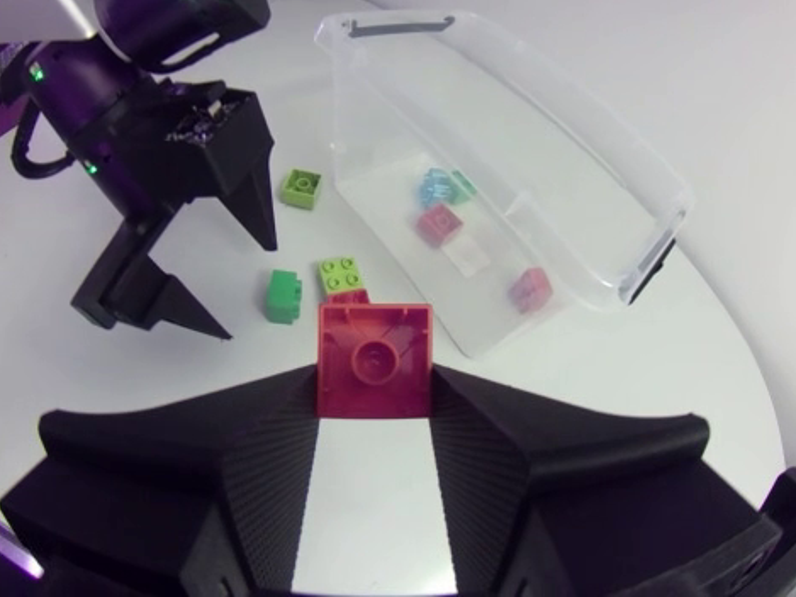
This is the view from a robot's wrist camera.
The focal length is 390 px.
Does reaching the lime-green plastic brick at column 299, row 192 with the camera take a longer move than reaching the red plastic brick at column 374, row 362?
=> yes
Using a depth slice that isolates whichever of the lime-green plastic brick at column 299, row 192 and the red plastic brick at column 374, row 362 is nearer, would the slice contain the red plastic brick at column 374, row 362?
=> yes
